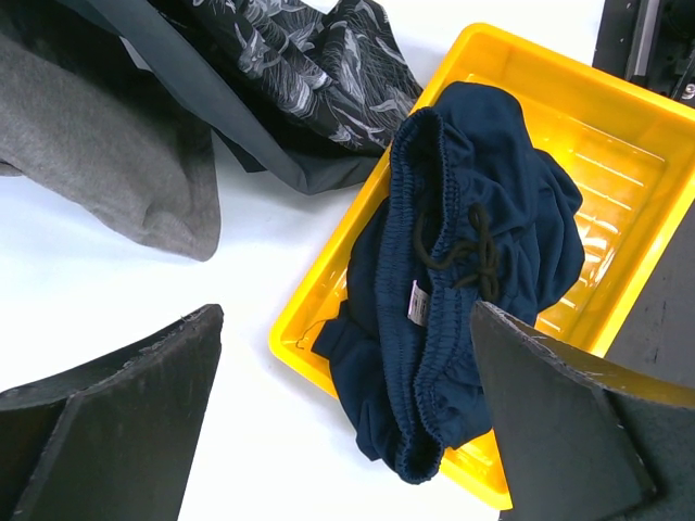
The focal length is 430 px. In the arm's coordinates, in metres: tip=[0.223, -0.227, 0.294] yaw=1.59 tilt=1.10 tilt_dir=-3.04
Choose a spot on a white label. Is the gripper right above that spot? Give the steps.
White label: at (418, 308)
Going straight down, the gripper lands at: (387, 336)
Gap right in the image ≈ 0.024 m
Gap up in the image ≈ 0.023 m
Image right, in the arm's axes = (cos(yaw), sin(yaw)) = (cos(1.59), sin(1.59)) = (-0.019, 1.000)
Image up, in the arm's axes = (-sin(yaw), cos(yaw)) = (-1.000, -0.019)
Move = gap right · image right + gap up · image up = 0.024 · (-0.019, 1.000) + 0.023 · (-1.000, -0.019) = (-0.023, 0.024) m
New position = tip + move = (0.223, -0.227) + (-0.023, 0.024) = (0.200, -0.203) m
Distance to move = √((-0.023)² + 0.024²) = 0.033 m
Lined up (within 0.02 m)? 0.033 ≥ 0.02, so no
